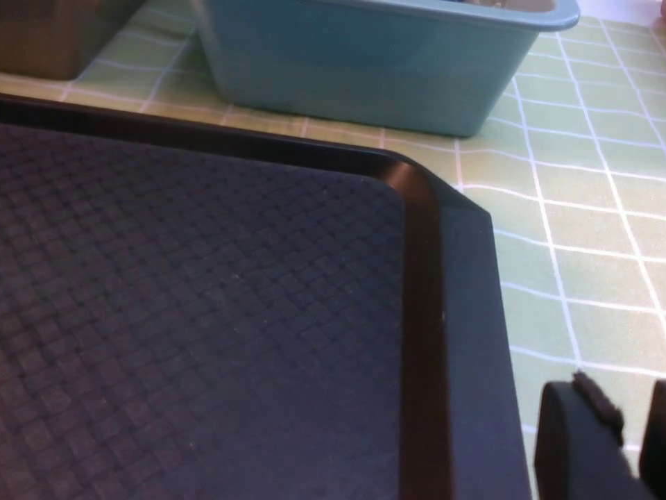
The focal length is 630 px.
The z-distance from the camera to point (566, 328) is 29.1 centimetres.
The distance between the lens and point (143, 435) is 23.4 centimetres.
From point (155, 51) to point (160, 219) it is 18.1 centimetres.
